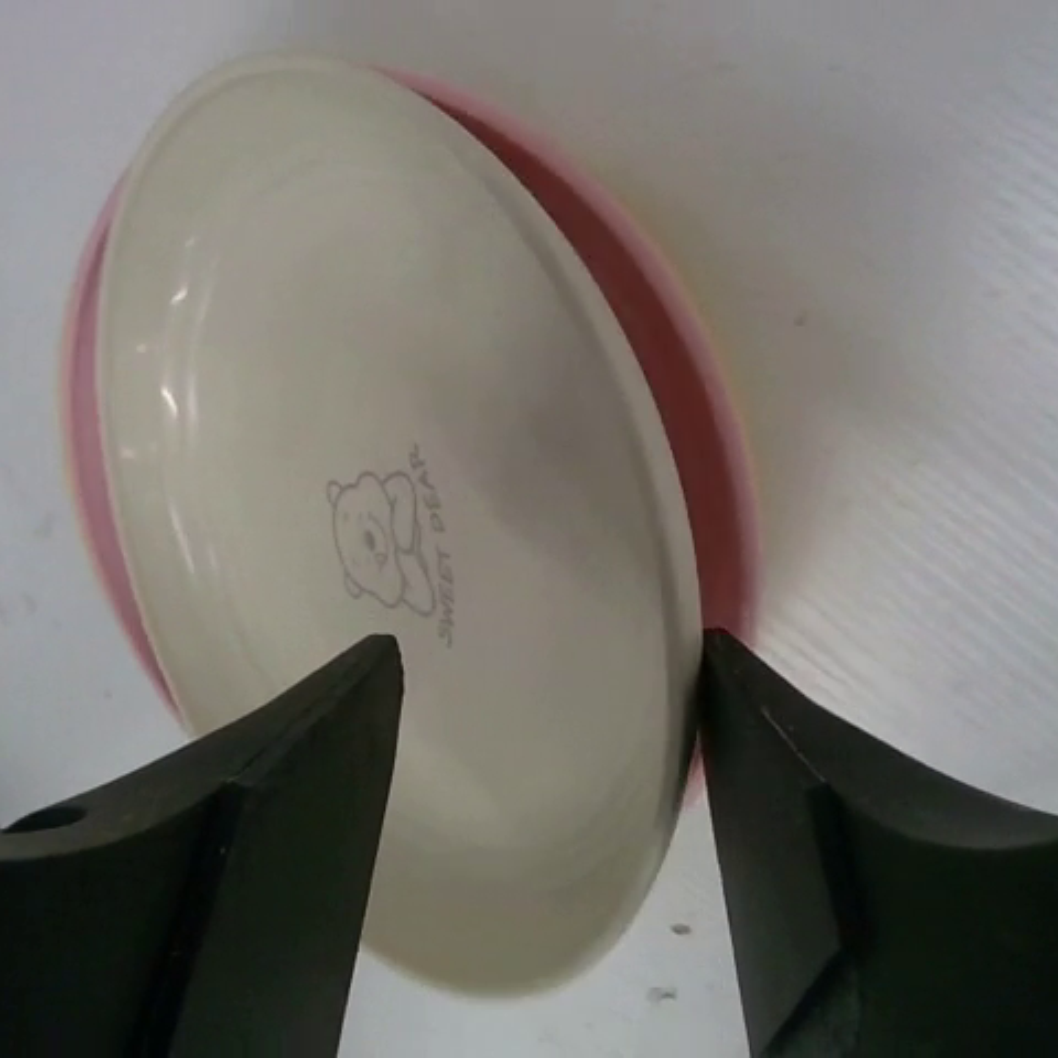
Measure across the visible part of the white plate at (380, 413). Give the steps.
Actual size ~ 18.9 cm
Opposite edges: (248, 59), (554, 979)
Apparent size = sqrt((554 - 248)**2 + (979 - 59)**2) = 970 px
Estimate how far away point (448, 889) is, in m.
0.200
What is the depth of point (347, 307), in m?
0.192
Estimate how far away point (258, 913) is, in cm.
8.4
